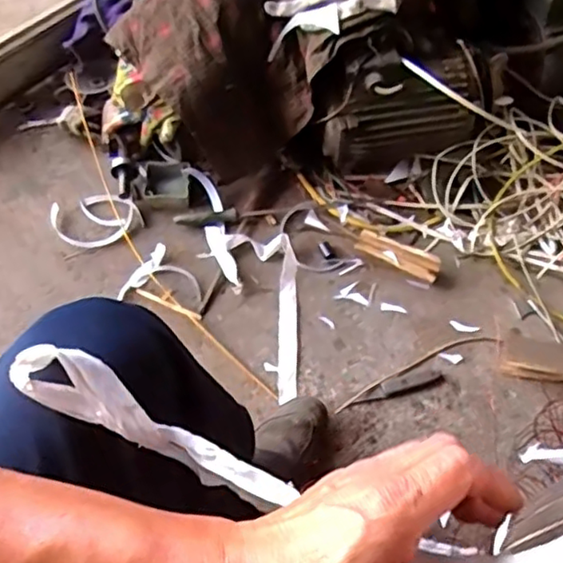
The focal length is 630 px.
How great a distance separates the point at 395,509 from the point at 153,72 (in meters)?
0.776

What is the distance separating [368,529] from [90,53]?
1019 millimetres

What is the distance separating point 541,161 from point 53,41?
2.781 feet

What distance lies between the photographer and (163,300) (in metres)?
0.967

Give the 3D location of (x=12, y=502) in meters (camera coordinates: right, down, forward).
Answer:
(-0.126, 0.103, 0.301)

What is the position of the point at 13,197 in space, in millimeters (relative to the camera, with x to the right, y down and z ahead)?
(-444, -139, 1067)

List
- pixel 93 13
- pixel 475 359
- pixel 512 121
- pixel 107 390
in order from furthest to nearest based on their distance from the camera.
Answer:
pixel 93 13 > pixel 512 121 > pixel 475 359 > pixel 107 390

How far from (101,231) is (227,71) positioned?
328mm

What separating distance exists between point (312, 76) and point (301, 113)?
6.9 centimetres

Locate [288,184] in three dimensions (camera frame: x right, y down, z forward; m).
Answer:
(0.012, -0.161, 1.056)

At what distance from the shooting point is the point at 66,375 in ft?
1.289

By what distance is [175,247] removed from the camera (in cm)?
100.7

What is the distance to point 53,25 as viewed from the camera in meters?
1.097

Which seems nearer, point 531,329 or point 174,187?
point 531,329

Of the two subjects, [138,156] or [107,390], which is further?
[138,156]

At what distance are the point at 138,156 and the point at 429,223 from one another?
49.9 centimetres

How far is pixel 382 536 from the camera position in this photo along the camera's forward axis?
269mm

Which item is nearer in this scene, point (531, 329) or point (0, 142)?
point (531, 329)

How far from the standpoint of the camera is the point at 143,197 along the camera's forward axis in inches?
40.91

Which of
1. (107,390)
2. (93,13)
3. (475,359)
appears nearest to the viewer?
(107,390)

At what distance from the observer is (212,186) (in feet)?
3.405

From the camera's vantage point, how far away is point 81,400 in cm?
38.5

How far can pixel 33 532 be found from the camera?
0.954 ft
